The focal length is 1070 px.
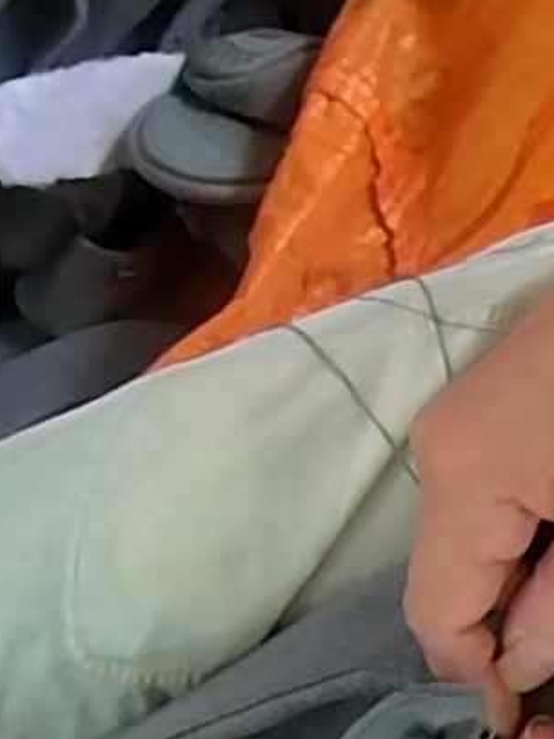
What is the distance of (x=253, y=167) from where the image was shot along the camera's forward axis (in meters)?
0.709

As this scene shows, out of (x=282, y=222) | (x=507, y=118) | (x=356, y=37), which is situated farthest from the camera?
(x=507, y=118)

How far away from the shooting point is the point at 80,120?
0.681m

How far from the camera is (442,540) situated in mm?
274

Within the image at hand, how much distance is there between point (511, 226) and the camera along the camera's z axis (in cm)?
77.7

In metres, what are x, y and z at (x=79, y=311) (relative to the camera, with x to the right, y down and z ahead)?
(-0.135, -0.039, 0.735)

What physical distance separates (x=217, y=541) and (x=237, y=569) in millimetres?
11

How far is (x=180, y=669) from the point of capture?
346mm

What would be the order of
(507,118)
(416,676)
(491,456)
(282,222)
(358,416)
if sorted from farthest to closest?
(507,118) → (282,222) → (358,416) → (416,676) → (491,456)

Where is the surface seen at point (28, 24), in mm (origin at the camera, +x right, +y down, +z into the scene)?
(-157, -217, 683)

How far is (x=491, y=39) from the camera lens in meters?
0.804

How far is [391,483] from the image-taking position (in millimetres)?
356

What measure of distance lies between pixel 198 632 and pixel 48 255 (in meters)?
0.458

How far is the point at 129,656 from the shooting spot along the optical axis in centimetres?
34.3

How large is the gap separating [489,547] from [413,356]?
0.118 metres

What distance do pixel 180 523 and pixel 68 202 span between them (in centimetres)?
42.3

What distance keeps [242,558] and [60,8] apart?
1.522 feet

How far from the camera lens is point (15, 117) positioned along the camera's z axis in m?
0.637

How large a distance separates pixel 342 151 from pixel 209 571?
1.280 feet

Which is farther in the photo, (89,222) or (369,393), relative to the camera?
(89,222)

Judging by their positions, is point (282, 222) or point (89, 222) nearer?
point (282, 222)

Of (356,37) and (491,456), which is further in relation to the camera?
(356,37)

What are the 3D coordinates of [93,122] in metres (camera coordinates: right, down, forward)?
(-0.118, -0.159, 0.695)
